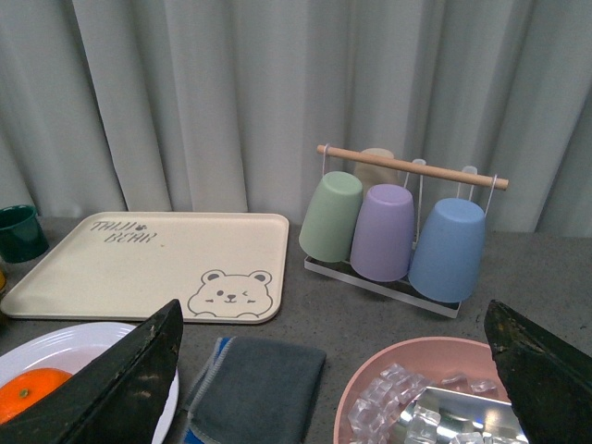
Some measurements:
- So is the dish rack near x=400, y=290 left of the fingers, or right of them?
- Right.
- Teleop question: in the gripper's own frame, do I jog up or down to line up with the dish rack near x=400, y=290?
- Down.
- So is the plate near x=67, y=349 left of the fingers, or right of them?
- Left.
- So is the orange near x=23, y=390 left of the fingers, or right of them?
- Left.
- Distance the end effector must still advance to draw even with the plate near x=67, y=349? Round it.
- 0.21 meters.
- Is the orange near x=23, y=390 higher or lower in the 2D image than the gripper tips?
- Lower.
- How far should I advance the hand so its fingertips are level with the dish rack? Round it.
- 0.31 meters.
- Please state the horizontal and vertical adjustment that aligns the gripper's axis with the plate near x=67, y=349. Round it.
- Left 0.27 meters, then down 0.26 meters.
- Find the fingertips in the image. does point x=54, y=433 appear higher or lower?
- Lower.
